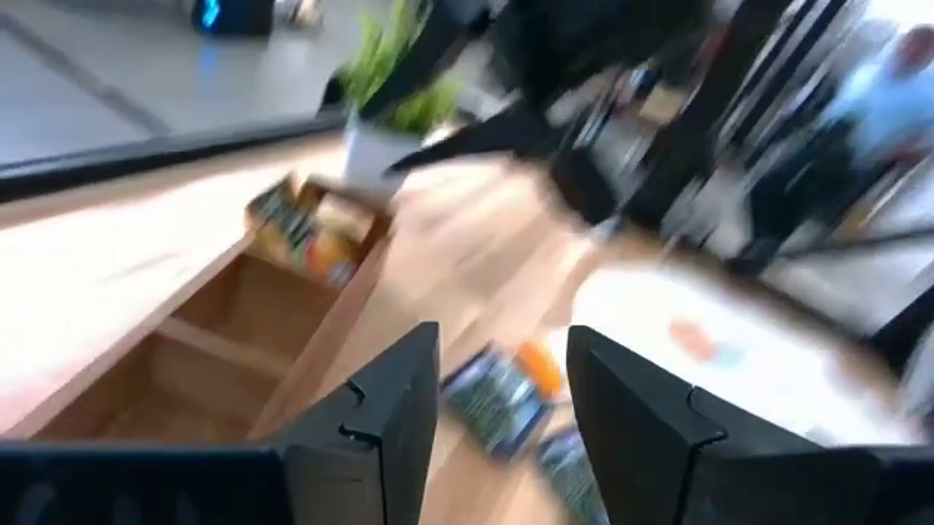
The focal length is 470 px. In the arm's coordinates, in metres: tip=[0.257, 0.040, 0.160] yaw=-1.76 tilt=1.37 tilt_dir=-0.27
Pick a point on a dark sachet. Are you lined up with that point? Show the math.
Dark sachet: pixel (491, 395)
Going straight down, the gripper lands: below the image
Error right in the image ≈ 0.068 m
Error up in the image ≈ 0.145 m
Image right, in the arm's axes = (cos(yaw), sin(yaw)) = (cos(-1.76), sin(-1.76)) = (-0.188, -0.982)
Image up, in the arm's axes = (-sin(yaw), cos(yaw)) = (0.982, -0.188)
Move = error right × image right + error up × image up = 0.068 × (-0.188, -0.982) + 0.145 × (0.982, -0.188) = (0.130, -0.094) m
Goal = tip + move = (0.257, 0.040) + (0.130, -0.094) = (0.387, -0.054) m
Distance to move = √(0.130² + (-0.094)²) = 0.160 m
Lined up (within 0.02 m)? 0.160 ≥ 0.02, so no
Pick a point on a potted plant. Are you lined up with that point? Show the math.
Potted plant: pixel (387, 139)
Going straight down, the gripper lands: below the image
Error right in the image ≈ -0.058 m
Error up in the image ≈ 0.345 m
Image right, in the arm's axes = (cos(yaw), sin(yaw)) = (cos(-1.76), sin(-1.76)) = (-0.188, -0.982)
Image up, in the arm's axes = (-sin(yaw), cos(yaw)) = (0.982, -0.188)
Move = error right × image right + error up × image up = -0.058 × (-0.188, -0.982) + 0.345 × (0.982, -0.188) = (0.350, -0.008) m
Goal = tip + move = (0.257, 0.040) + (0.350, -0.008) = (0.607, 0.032) m
Distance to move = √(0.350² + (-0.008)²) = 0.350 m
Lined up (within 0.02 m)? 0.350 ≥ 0.02, so no
